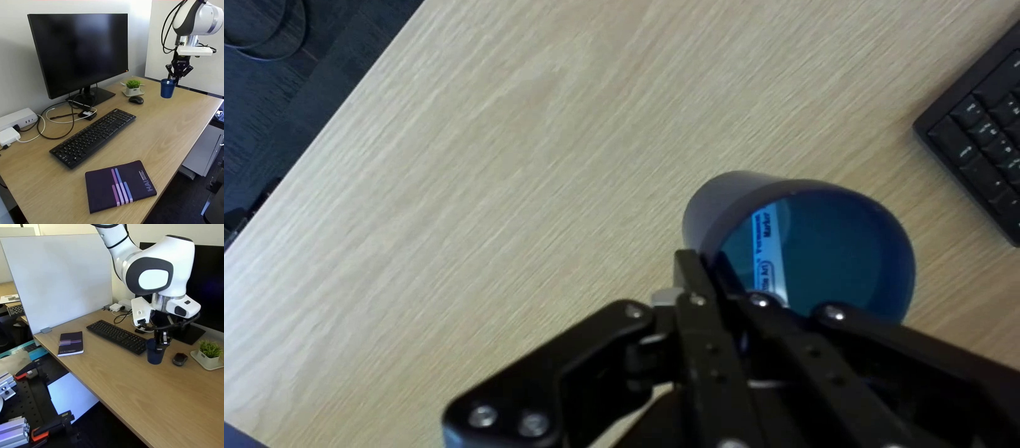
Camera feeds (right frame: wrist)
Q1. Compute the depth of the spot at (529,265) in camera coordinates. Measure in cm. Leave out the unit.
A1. 37.0

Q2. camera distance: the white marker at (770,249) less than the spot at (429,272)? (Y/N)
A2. Y.

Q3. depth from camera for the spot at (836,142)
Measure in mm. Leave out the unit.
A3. 351

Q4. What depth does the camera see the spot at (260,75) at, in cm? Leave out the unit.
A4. 101.7

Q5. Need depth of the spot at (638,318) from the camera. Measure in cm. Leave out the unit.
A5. 11.7

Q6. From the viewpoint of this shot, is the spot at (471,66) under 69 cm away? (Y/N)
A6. Y.

